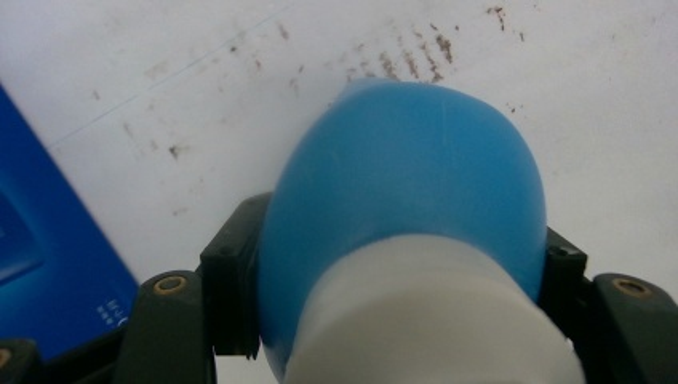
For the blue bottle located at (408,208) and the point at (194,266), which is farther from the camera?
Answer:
point at (194,266)
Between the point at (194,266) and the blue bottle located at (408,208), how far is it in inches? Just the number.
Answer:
8.6
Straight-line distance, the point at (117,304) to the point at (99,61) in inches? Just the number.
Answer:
6.2
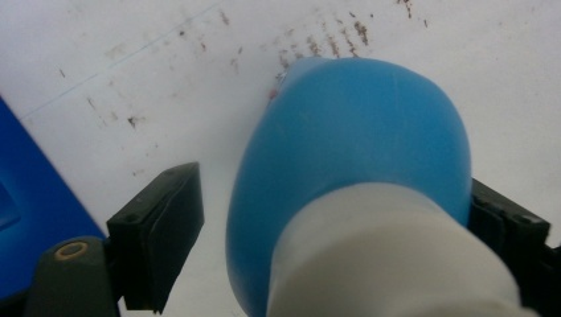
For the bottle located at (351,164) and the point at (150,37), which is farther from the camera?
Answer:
point at (150,37)
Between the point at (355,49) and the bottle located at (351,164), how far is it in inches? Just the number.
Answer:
6.2
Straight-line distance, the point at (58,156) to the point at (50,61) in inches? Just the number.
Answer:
2.8
